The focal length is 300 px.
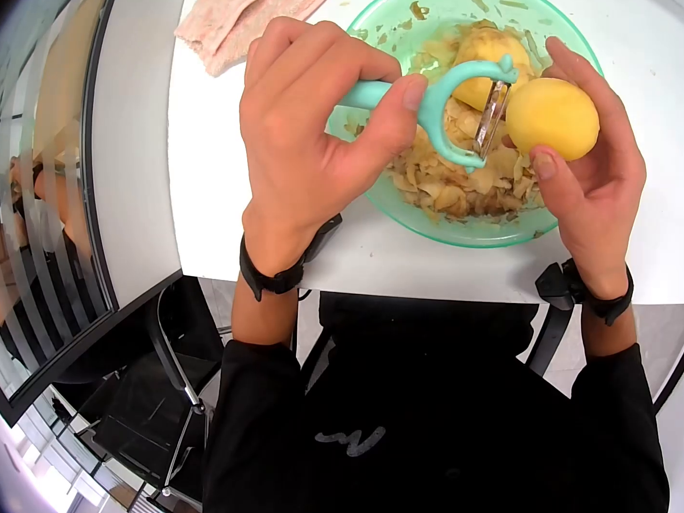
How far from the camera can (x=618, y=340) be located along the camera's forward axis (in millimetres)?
210

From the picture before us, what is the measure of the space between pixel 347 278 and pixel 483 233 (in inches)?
6.55

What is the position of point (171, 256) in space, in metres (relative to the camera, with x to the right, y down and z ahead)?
(-0.239, 0.000, 0.364)

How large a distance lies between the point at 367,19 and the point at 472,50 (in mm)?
87

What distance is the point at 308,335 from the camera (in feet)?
4.110

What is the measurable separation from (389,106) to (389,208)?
11.0 cm

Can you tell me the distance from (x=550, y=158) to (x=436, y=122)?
61 mm

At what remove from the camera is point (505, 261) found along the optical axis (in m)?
0.283

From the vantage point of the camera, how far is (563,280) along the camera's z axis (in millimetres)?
210

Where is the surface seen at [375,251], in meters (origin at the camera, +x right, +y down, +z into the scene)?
(0.036, -0.005, 0.317)

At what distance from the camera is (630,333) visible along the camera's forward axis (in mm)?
210

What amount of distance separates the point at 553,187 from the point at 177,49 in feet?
1.452

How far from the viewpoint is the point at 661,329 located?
2.640 feet

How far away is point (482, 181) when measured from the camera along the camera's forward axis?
0.222 m

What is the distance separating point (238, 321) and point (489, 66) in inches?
12.95

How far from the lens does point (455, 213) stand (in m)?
0.230

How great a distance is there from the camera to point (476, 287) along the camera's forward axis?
303 mm

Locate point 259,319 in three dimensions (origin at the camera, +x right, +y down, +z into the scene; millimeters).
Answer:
(-90, 67, 305)
